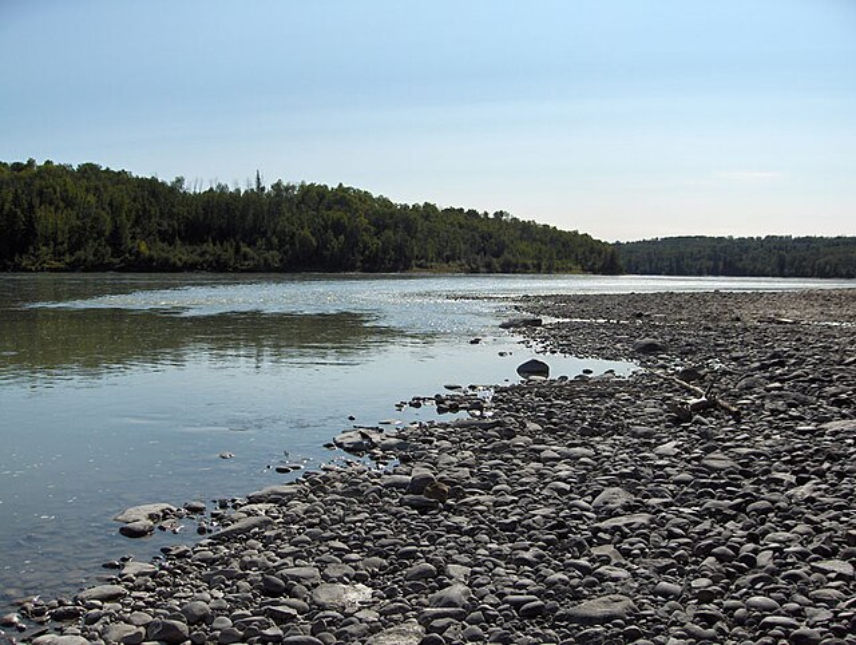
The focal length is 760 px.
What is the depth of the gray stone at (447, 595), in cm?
672.3
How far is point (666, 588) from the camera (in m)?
6.562
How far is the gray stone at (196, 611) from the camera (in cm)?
669.9
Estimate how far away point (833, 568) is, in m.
6.570
